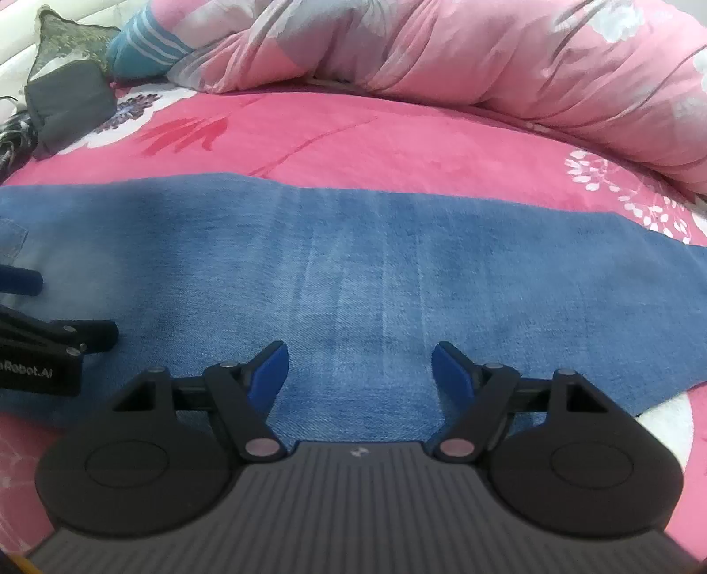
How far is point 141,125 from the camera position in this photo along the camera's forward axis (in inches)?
12.91

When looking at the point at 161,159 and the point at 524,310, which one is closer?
the point at 524,310

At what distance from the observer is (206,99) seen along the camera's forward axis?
0.360 meters

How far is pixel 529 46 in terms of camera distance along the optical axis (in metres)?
0.232

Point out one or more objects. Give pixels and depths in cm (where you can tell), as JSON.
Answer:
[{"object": "jeans", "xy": [353, 274], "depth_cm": 16.9}, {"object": "dark patterned cushion", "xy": [66, 35]}]

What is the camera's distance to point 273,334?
0.148 metres

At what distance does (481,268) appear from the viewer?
0.172m

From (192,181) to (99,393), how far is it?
0.142 meters

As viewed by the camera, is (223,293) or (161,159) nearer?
(223,293)

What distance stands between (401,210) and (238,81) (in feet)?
1.029

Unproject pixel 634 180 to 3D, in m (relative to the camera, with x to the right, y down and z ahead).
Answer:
(0.304, -0.105, 0.266)

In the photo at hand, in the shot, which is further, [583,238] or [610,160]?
[610,160]

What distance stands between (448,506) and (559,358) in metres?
0.128

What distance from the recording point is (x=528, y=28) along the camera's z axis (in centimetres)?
22.0

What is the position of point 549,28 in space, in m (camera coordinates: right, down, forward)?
(0.181, -0.236, 0.213)

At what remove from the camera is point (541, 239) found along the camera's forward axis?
0.187 metres

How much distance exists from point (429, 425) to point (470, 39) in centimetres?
32.1

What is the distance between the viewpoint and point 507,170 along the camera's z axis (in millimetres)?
251
